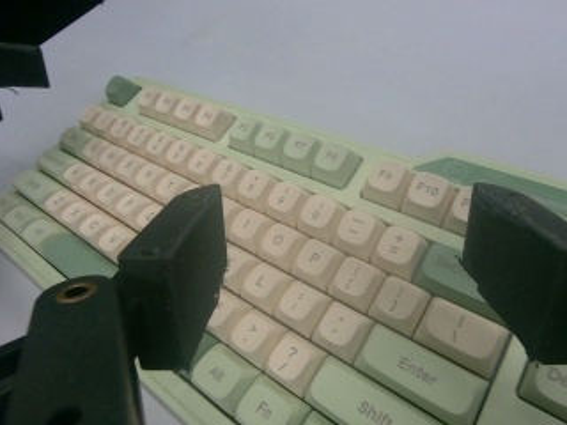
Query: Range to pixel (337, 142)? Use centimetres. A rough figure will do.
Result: Somewhere near 19 centimetres.
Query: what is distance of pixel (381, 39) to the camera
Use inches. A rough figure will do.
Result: It's roughly 11 inches from the lens.
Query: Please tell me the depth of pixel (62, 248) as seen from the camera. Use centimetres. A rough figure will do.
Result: Estimated at 21 centimetres.
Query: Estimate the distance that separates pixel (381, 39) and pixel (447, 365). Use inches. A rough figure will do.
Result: Close to 10 inches.
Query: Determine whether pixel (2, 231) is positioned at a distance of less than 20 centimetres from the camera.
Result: No
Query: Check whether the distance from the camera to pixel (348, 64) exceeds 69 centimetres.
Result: No
